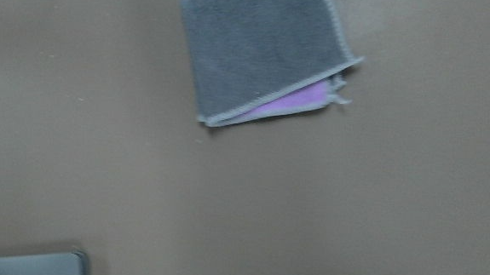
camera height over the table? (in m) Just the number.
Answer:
0.334
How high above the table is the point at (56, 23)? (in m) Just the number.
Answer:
0.000
